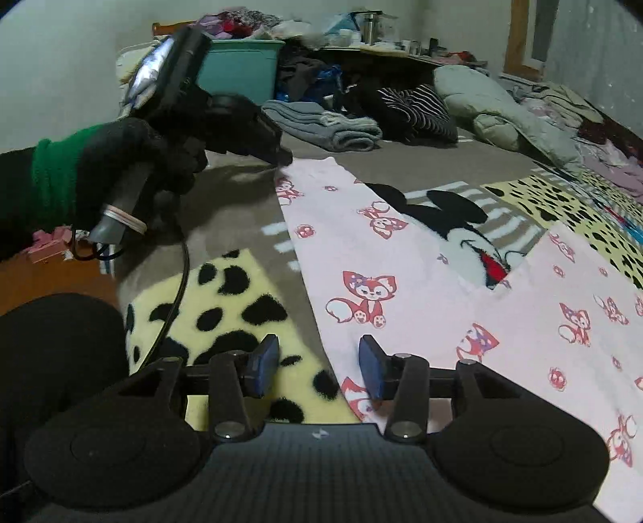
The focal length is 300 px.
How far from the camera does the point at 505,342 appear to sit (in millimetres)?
163

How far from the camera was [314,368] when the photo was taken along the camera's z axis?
157 mm

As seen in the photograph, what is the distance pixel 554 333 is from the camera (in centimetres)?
16.5

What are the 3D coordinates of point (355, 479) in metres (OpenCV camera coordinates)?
(0.006, 0.035, 0.041)

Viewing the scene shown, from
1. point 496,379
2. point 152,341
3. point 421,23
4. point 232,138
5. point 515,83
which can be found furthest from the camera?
point 421,23

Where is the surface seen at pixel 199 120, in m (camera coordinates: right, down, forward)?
(-0.096, -0.122, 0.208)

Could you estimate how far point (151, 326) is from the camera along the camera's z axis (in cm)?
17.9

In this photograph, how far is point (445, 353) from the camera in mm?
160

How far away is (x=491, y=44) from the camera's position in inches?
46.50

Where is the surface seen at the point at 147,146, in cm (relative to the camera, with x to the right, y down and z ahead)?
(-12.5, -9.2, 18.0)

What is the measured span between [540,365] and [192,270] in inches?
10.31

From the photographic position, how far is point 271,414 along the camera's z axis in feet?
0.441

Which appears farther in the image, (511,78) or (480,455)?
(511,78)

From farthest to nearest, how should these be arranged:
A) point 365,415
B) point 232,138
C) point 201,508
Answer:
point 232,138, point 365,415, point 201,508

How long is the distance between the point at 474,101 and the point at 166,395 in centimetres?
92.1

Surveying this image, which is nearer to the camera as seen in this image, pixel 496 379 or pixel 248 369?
pixel 496 379

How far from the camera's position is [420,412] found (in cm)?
6.3

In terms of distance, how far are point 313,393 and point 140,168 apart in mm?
195

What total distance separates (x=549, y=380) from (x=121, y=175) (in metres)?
0.325

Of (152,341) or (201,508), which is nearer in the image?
(201,508)

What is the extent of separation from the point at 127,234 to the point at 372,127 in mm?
431

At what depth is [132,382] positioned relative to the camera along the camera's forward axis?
2.65 inches

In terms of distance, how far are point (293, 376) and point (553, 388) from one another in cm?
16.3
